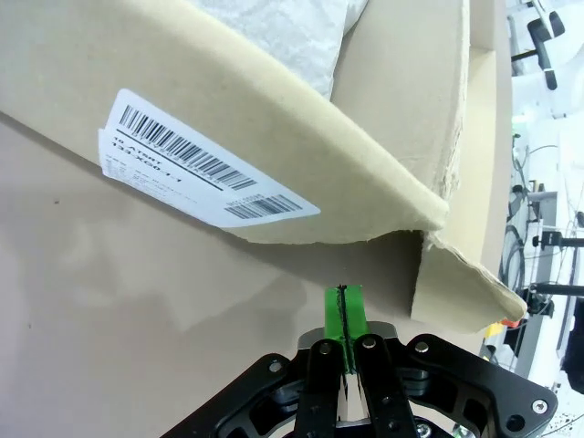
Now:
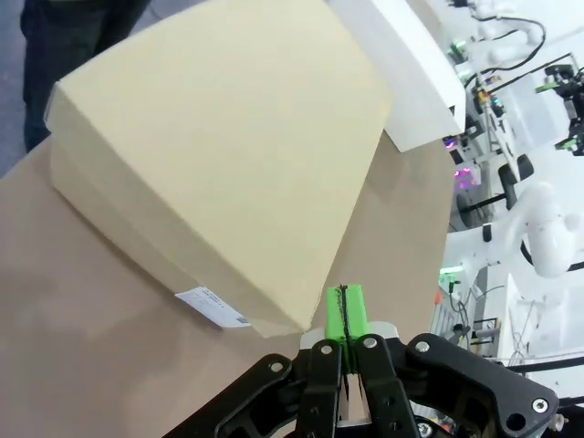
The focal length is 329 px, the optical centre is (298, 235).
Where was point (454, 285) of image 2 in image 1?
[515, 139]
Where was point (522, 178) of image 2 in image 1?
[555, 35]
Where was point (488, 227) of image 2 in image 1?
[551, 73]
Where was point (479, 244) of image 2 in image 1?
[543, 91]
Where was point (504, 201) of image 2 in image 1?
[535, 57]
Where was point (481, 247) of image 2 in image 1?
[545, 96]
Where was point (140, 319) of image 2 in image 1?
[69, 242]
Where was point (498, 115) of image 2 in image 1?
out of view
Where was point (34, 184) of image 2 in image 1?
out of view
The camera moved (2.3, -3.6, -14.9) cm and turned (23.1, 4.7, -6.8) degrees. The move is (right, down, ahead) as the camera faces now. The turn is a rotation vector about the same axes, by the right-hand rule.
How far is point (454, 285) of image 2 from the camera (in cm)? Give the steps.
In image 1: (515, 139)
Lens distortion: too large to triangulate
Depth by eye ≈ 89.3 cm
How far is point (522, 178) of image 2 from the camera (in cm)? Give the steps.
In image 1: (555, 35)
Lens distortion: too large to triangulate
Depth by eye ≈ 267.4 cm
